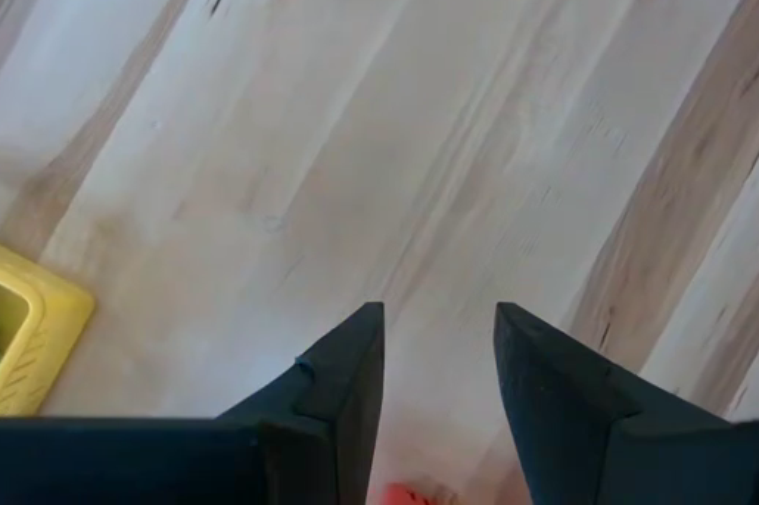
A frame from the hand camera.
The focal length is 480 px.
### How far would my fingertips travel in a straight line to get to the yellow bin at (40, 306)?
The gap is 14.4 centimetres.

